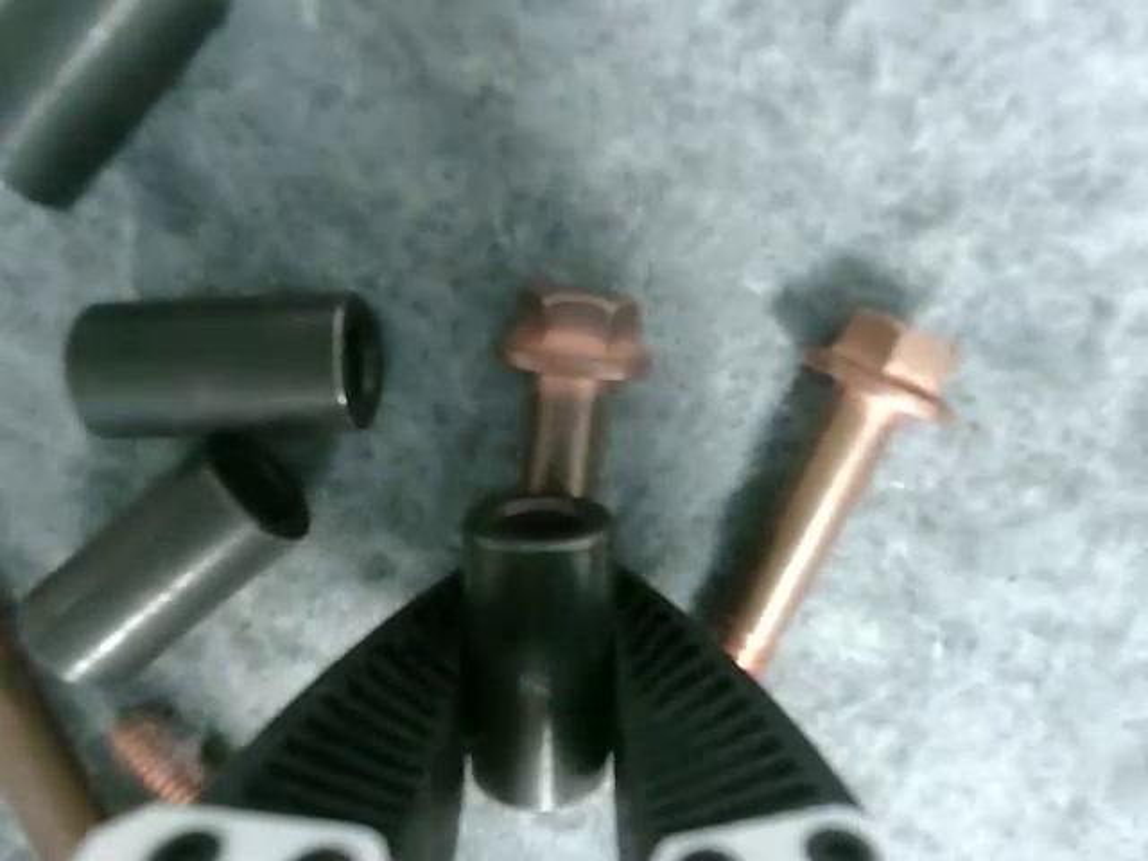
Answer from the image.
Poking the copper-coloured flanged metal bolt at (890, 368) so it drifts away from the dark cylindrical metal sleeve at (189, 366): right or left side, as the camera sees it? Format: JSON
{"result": "left"}
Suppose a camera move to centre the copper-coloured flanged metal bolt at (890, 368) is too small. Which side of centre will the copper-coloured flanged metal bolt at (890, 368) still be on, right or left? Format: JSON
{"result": "right"}
